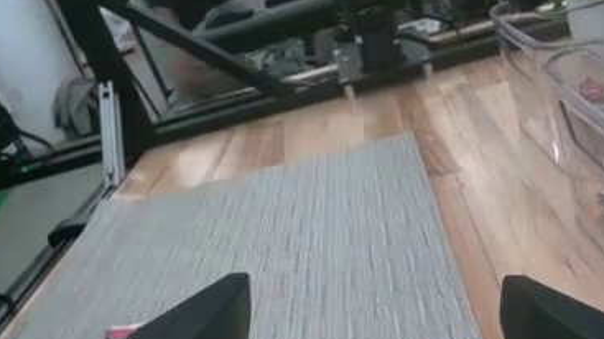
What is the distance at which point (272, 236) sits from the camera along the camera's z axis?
0.455 meters

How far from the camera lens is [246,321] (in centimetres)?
9.8

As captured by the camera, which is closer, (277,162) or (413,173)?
(413,173)

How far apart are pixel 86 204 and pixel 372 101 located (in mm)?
370

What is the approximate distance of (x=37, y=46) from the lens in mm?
3735

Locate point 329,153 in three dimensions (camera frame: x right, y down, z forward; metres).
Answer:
(0.031, -0.016, 0.574)

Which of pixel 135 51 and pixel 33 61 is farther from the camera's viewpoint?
pixel 33 61

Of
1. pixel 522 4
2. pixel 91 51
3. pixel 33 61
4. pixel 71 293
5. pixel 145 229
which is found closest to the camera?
pixel 522 4

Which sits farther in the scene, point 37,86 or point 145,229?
point 37,86

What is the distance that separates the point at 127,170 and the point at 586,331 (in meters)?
0.709

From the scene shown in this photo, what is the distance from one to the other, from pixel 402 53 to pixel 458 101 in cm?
14.7

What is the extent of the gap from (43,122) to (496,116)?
3.806m

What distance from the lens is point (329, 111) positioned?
694 millimetres

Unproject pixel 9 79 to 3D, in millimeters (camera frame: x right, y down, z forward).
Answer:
(-1920, -585, 3634)

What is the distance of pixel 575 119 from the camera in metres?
0.293

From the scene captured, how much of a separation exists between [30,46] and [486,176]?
390.2 cm

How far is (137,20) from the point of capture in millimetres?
707

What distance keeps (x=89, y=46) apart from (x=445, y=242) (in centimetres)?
55.7

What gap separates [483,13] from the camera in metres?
0.789

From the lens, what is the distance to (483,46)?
69.7cm

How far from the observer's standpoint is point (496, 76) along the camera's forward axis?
621 mm

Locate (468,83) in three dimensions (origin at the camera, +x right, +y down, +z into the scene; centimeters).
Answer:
(19.8, -10.2, 63.3)

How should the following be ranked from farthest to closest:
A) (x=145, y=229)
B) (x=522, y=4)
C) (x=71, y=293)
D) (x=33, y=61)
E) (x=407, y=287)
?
(x=33, y=61)
(x=145, y=229)
(x=71, y=293)
(x=407, y=287)
(x=522, y=4)
